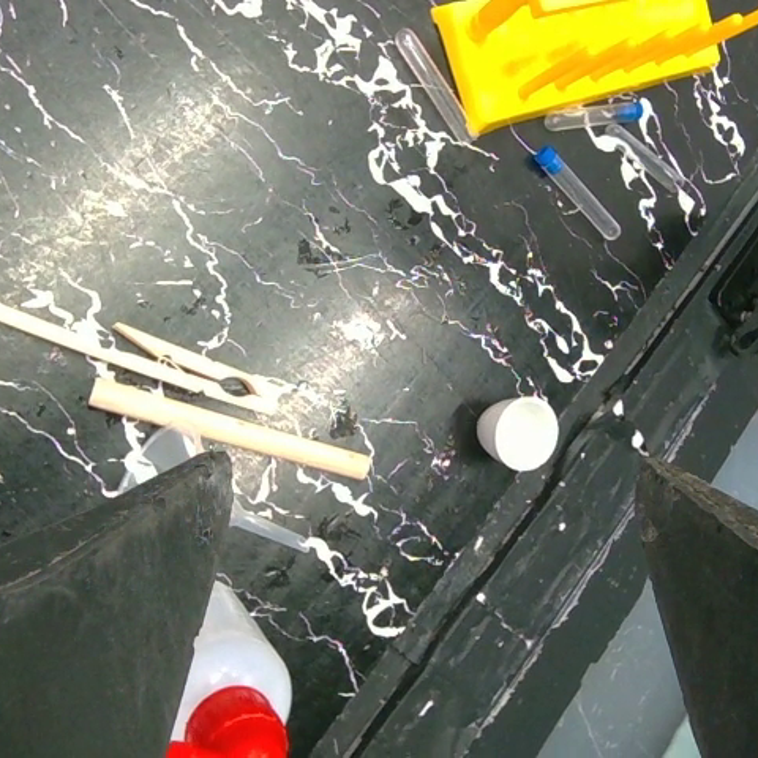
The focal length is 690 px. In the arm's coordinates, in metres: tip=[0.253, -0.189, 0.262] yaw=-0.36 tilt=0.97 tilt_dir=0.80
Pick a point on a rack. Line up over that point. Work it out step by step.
Rack: at (526, 71)
Spot straight below the gripper: (211, 412)
Gap right in the picture ≈ 0.186 m
Gap up in the picture ≈ 0.208 m
Picture right, in the arm's axes = (cos(yaw), sin(yaw)) = (cos(-0.36), sin(-0.36)) = (0.936, -0.352)
Picture up, in the arm's axes = (-sin(yaw), cos(yaw)) = (0.352, 0.936)
Move = gap right * picture right + gap up * picture up = 0.186 * (0.936, -0.352) + 0.208 * (0.352, 0.936) = (0.247, 0.129) m
Goal = tip + move = (0.253, -0.189) + (0.247, 0.129) = (0.500, -0.060) m
Length of the move = sqrt(0.247^2 + 0.129^2) = 0.279 m
Lined up to begin with (within 0.02 m)? 0.279 >= 0.02, so no
